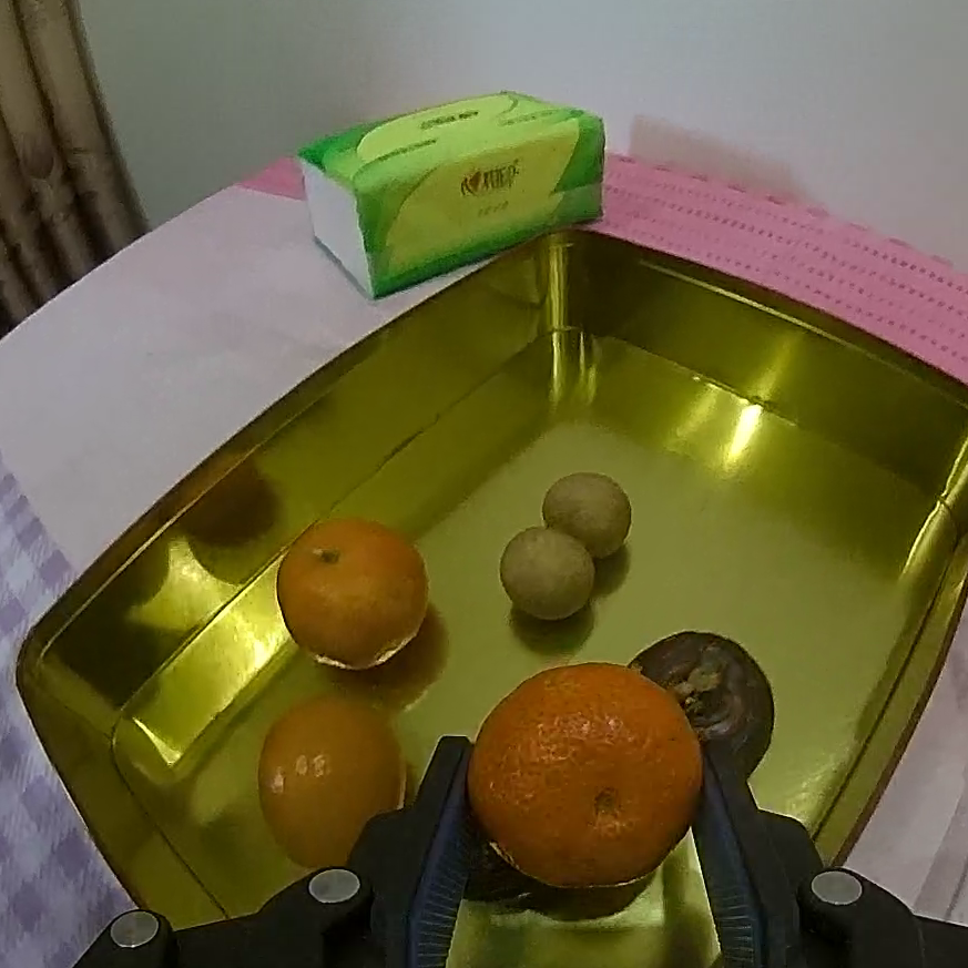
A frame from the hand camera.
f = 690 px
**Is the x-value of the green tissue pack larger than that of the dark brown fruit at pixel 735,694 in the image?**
no

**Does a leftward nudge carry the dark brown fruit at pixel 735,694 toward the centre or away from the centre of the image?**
toward the centre

